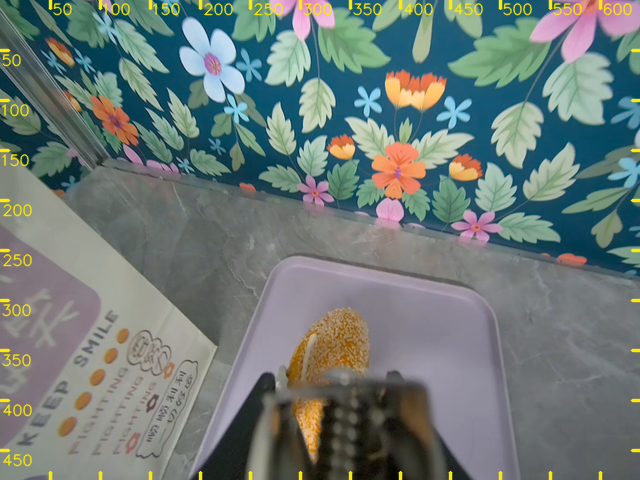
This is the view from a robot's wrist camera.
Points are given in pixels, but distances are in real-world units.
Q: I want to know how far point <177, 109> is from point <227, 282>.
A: 26.1 cm
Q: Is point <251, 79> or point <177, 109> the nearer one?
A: point <251, 79>
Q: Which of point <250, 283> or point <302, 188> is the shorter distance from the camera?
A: point <250, 283>
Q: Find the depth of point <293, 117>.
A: 35.2 cm
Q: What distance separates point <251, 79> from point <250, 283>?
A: 24.2 cm
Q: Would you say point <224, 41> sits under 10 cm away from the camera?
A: no
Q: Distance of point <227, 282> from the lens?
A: 35.8 cm
